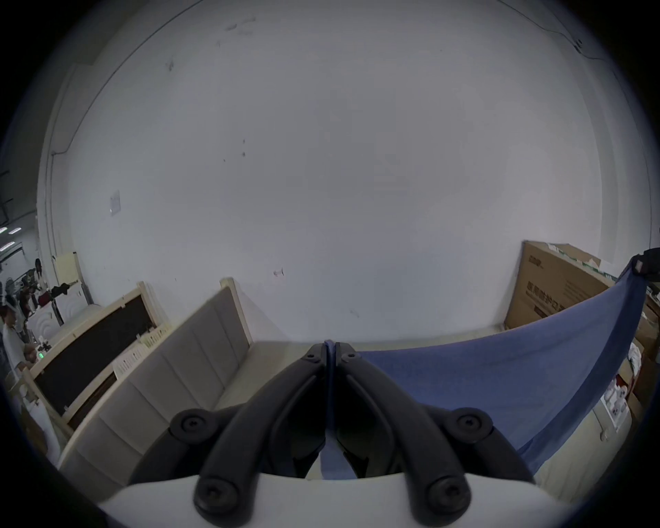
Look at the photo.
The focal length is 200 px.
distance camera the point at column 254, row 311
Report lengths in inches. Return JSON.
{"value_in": 37.6}
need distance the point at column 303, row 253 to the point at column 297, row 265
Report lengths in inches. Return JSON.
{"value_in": 2.4}
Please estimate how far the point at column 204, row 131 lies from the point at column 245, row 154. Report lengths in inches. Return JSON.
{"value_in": 11.8}
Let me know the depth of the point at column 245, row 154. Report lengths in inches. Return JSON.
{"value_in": 27.6}
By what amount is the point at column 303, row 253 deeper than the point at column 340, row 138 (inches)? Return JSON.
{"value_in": 6.8}
